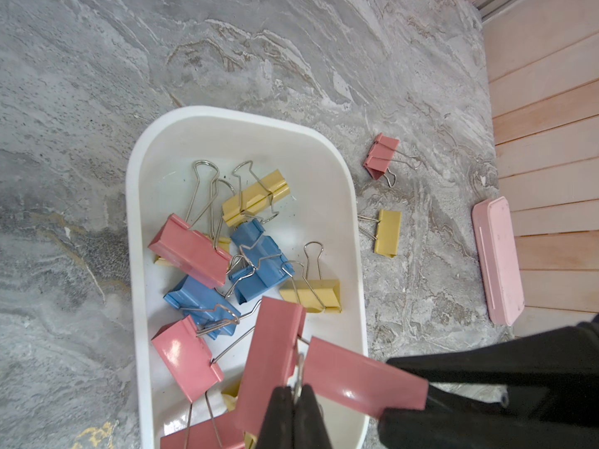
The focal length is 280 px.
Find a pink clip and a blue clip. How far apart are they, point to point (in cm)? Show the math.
Pink clip: pixel (364, 384), depth ~ 10.3 cm
Blue clip: pixel (189, 294), depth ~ 18.7 cm
Difference in the image plane ~ 9.6 cm
Depth difference = 18.7 - 10.3 = 8.4 cm
Straight-line distance = sqrt(difference in the image plane**2 + depth difference**2) = sqrt(9.6**2 + 8.4**2) = 12.8 cm
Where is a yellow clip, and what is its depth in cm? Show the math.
Pixel: (253, 199)
Edges: (223, 218), (284, 180)
Apparent size = sqrt((284 - 223)**2 + (218 - 180)**2) = 72 px
Physical size ~ 5.3 cm
Distance = focal length * physical size / apparent size = 280 * 5.3 / 72 = 20.6 cm
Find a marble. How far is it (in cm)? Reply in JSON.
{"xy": [43, 71], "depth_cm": 17.2}
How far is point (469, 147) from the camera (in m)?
0.480
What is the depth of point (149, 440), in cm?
13.4
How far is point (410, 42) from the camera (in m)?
0.395
